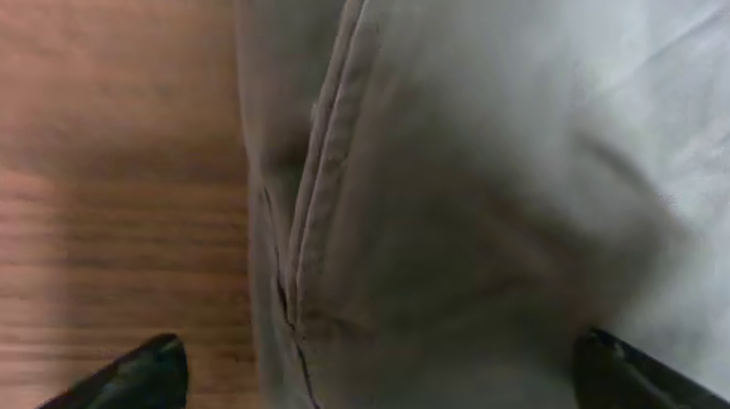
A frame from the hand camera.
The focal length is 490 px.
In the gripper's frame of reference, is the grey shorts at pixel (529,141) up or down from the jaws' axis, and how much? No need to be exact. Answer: up: 0.03 meters
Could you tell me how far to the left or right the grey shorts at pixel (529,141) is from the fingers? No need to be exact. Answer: right: 0.04 meters
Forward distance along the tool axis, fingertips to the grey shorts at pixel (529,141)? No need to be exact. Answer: approximately 0.04 meters
